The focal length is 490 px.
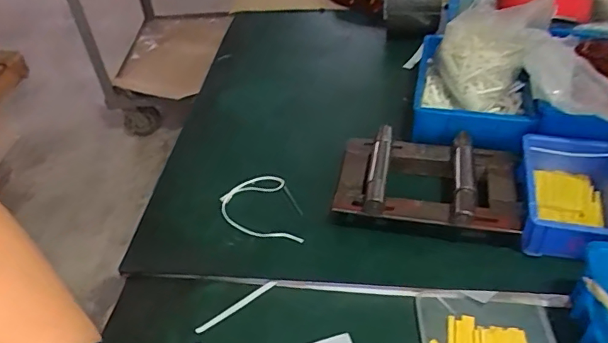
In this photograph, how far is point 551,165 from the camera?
58.9 cm

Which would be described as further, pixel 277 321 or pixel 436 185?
pixel 436 185

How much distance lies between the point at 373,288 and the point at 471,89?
30.5 centimetres

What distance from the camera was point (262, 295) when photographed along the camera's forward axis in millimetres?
513

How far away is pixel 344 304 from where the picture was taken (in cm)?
50.3

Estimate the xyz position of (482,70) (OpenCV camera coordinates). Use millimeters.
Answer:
(232, -131, 642)

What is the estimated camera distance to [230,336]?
0.483 meters

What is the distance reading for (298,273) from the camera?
521mm

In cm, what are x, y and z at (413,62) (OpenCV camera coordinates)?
(18.4, -18.4, 83.5)

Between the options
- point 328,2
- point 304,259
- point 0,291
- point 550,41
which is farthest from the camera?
point 328,2

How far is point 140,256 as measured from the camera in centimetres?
55.4

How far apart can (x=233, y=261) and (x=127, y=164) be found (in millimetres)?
1786

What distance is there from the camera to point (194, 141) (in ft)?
2.293

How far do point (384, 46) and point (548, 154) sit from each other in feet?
1.329

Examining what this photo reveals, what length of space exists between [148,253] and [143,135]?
1.593 meters

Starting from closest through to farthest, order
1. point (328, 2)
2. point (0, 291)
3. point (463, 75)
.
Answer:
1. point (0, 291)
2. point (463, 75)
3. point (328, 2)

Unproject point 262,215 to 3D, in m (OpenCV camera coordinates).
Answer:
(-0.049, 0.052, 0.584)

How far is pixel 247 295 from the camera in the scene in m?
0.516

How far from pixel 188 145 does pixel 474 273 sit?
408mm

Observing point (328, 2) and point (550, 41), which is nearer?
point (550, 41)

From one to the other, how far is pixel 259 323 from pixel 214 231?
13.3 cm

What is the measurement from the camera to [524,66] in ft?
2.061

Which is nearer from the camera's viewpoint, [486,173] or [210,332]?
[210,332]
